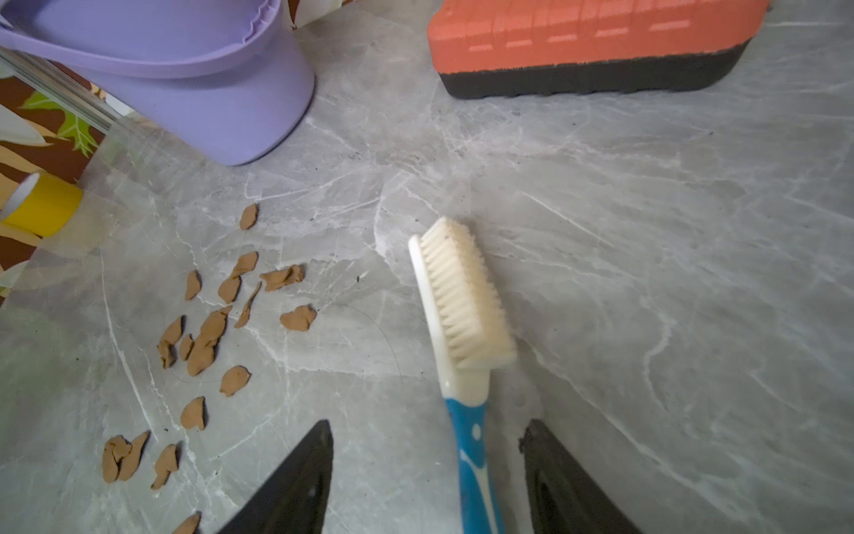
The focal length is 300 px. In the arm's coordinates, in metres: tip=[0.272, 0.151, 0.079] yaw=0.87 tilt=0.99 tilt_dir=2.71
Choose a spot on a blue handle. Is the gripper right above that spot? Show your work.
Blue handle: pixel (471, 438)
Going straight down, the gripper lands at: (465, 435)
Offset right in the image: about 0.003 m
Offset up in the image: about 0.000 m
Image right, in the arm's axes = (cos(yaw), sin(yaw)) = (cos(0.87), sin(0.87)) = (0.645, 0.764)
Image up, in the arm's axes = (-sin(yaw), cos(yaw)) = (-0.764, 0.645)
Move = offset right * image right + offset up * image up = 0.003 * (0.645, 0.764) + 0.000 * (-0.764, 0.645) = (0.002, 0.002) m
Target = tip + move = (0.272, 0.151) + (0.002, 0.002) = (0.274, 0.153) m
Length of the move = sqrt(0.002^2 + 0.002^2) = 0.003 m
Lined up (within 0.02 m)? 0.003 < 0.02, so yes
